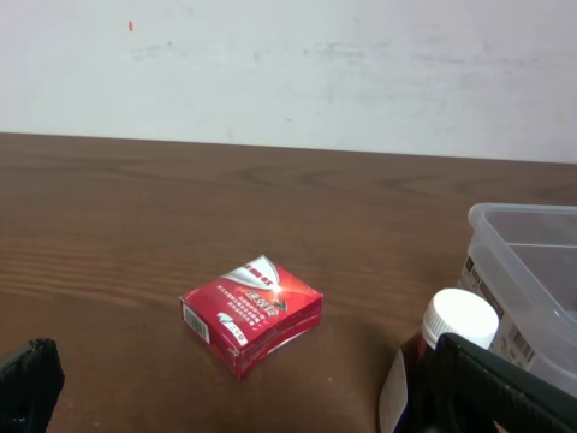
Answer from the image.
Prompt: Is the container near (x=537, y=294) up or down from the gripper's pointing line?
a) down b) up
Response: a) down

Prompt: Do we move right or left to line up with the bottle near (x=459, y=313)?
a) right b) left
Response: a) right

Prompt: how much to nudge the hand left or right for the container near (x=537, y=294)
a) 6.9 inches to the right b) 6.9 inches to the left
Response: a) 6.9 inches to the right

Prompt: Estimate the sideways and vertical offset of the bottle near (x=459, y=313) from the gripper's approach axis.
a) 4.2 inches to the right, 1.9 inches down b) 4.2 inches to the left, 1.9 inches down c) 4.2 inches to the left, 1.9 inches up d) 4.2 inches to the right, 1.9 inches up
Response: a) 4.2 inches to the right, 1.9 inches down

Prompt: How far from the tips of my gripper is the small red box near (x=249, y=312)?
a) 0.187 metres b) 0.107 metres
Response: a) 0.187 metres

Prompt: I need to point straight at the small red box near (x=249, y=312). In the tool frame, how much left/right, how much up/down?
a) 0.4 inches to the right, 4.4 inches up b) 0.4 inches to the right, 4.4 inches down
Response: b) 0.4 inches to the right, 4.4 inches down

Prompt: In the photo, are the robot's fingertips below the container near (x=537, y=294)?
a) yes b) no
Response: a) yes

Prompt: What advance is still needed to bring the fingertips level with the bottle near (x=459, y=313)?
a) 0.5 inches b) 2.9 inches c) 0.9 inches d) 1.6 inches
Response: b) 2.9 inches

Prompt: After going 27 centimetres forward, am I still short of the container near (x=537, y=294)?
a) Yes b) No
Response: b) No

